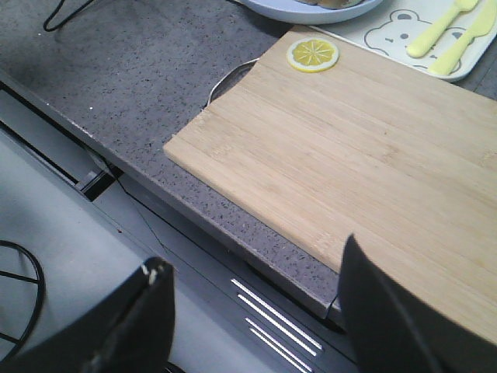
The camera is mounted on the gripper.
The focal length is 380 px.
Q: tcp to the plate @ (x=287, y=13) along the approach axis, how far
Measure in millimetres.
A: 392 millimetres
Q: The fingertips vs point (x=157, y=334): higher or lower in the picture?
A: higher
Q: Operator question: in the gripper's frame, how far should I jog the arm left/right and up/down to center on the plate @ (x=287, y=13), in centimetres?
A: right by 4 centimetres, up by 9 centimetres
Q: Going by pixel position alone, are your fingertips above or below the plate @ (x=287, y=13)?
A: below
